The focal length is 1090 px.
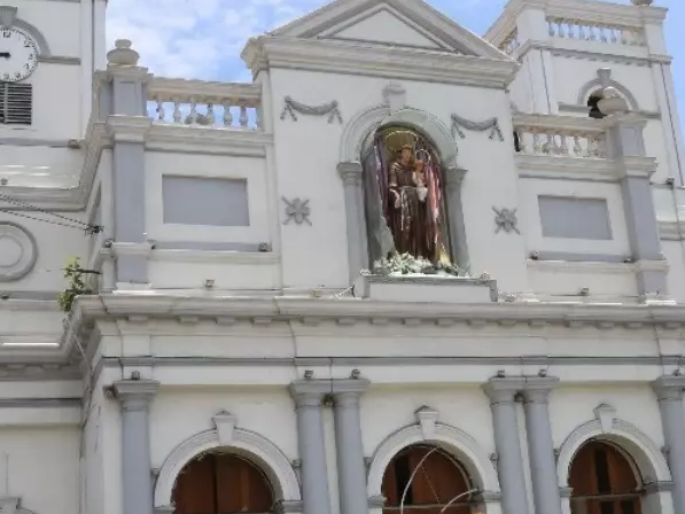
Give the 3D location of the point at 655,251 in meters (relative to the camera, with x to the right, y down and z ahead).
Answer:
(6.65, -0.09, 23.76)

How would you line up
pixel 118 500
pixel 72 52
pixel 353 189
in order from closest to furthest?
1. pixel 118 500
2. pixel 353 189
3. pixel 72 52

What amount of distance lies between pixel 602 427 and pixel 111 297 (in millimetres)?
9999

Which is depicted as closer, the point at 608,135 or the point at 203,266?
the point at 203,266

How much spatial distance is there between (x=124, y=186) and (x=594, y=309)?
942cm

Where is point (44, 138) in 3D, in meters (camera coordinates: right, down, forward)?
(-6.78, -2.70, 24.59)

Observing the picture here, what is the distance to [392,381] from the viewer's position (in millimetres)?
20082

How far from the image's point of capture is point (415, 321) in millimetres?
20473

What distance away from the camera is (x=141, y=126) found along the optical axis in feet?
65.8

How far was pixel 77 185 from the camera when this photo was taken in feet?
79.1

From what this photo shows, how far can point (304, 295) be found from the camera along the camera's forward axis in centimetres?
2016

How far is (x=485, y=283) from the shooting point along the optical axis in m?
21.4

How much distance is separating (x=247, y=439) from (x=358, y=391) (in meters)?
2.23

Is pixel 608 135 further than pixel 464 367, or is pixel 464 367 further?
pixel 608 135

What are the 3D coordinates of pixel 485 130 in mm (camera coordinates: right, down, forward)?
(2952, -2611, 23034)

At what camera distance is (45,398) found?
21.7m

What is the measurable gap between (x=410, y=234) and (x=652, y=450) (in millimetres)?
6452

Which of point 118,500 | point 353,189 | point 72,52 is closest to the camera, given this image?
point 118,500

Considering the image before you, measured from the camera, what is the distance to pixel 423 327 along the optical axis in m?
20.6

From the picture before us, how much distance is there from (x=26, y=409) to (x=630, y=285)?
1281 centimetres

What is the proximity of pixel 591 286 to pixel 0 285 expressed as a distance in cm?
1248

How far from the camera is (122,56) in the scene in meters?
20.4
